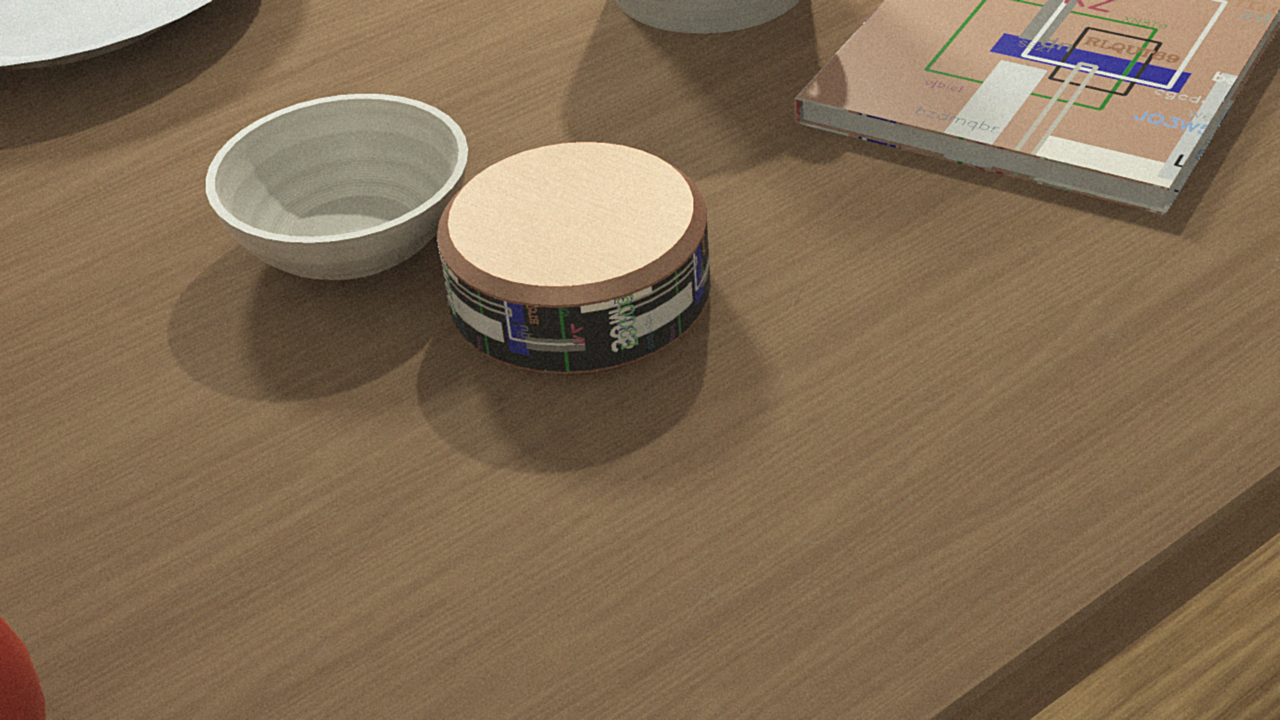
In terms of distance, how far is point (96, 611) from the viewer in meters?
0.516

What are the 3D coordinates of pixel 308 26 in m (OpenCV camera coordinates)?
(-0.134, -0.135, 0.758)

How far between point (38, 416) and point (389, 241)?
121mm

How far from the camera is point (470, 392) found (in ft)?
1.890

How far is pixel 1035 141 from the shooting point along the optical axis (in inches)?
25.17

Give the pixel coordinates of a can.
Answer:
(575,258)

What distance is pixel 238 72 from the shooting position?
2.409ft

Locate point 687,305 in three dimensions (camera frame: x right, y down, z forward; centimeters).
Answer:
(1.5, -1.7, 57.9)

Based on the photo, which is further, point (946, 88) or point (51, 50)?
point (51, 50)

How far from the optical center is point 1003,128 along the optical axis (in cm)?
64.7

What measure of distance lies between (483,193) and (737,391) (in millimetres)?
105

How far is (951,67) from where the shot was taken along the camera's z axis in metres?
0.679

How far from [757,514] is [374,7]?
0.336m

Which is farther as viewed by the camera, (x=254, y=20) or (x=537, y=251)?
(x=254, y=20)

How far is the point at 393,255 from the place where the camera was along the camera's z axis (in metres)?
0.603

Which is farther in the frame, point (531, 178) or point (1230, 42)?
point (1230, 42)

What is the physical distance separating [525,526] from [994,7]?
1.001ft

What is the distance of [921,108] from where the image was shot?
0.660 m
